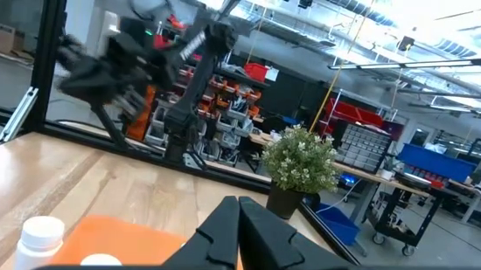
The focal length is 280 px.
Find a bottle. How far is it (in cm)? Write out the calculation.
Position in the image: (38, 245)
Opposite edges: (17, 247), (55, 252)
Size in the image = √((55 − 17)² + (252 − 247)²) = 38 px
Physical size ≈ 3.4 cm
Distance = focal length × physical size / size in the image = 280 × 3.4 / 38 = 25.1 cm
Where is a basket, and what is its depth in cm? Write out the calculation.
Position in the image: (256, 70)
Opposite edges: (244, 68), (265, 74)
Size in the image = √((265 − 244)² + (74 − 68)²) = 22 px
Physical size ≈ 19.1 cm
Distance = focal length × physical size / size in the image = 280 × 19.1 / 22 = 243.1 cm
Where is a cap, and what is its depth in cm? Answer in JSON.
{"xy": [43, 227], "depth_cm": 27.2}
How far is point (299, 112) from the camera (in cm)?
454.7
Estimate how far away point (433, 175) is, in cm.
284.8
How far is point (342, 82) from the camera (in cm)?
485.4
